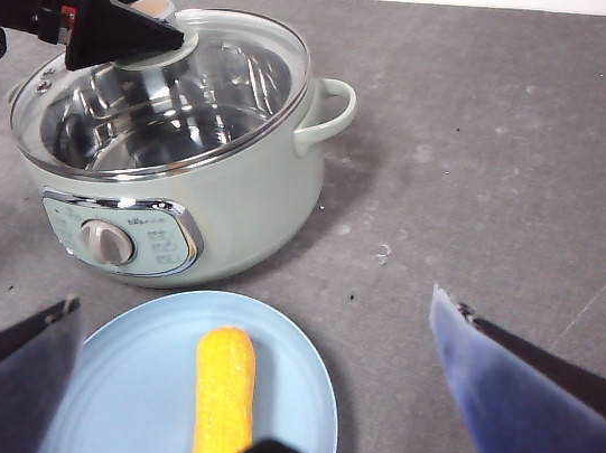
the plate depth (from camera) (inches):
13.5
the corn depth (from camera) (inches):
13.3
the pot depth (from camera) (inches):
13.6
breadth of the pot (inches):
6.8
